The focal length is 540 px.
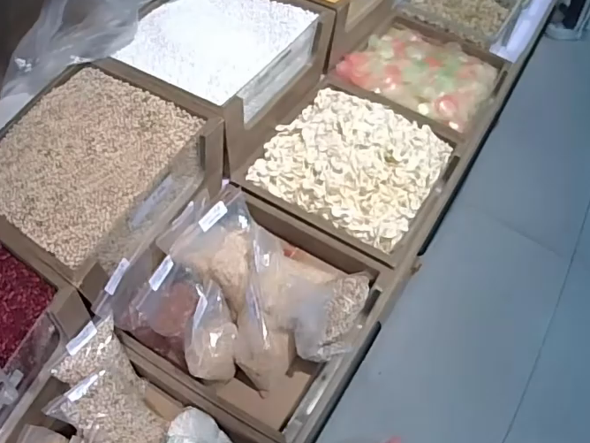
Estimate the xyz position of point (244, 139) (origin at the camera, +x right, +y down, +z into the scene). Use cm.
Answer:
(-9.1, -14.8, 96.6)

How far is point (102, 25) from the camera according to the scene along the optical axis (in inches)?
37.82

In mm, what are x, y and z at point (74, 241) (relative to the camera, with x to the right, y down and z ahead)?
(-312, 24, 717)

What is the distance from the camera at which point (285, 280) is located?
0.860 m

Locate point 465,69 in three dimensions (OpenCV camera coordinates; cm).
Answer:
(40.4, -37.4, 123.3)

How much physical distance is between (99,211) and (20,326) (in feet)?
0.647

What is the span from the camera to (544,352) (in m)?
1.760

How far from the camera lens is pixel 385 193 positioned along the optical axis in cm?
96.2

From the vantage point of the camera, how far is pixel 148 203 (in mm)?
785

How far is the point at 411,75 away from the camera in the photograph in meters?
1.197

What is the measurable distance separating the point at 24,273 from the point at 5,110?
1.200 ft

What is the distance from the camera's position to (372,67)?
1187mm

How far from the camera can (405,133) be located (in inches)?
40.70

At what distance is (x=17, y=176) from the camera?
30.00 inches
